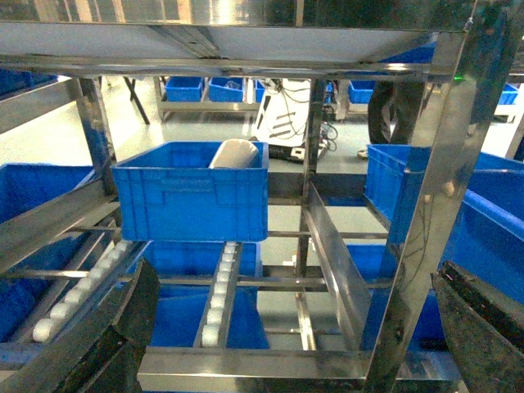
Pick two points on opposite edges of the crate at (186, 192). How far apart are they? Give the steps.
True size ≈ 30.0 cm
Edge pixels: (119, 192), (267, 192)
Apparent size = 267 − 119 = 148 px
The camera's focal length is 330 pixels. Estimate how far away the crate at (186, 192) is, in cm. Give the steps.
Depth = focal length × true size / apparent size = 330 × 30.0 / 148 = 66.9 cm
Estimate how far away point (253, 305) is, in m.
1.019
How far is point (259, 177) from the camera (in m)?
0.662
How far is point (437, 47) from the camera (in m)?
0.234
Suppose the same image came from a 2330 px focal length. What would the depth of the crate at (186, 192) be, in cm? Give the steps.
Depth = focal length × true size / apparent size = 2330 × 30.0 / 148 = 472.3 cm
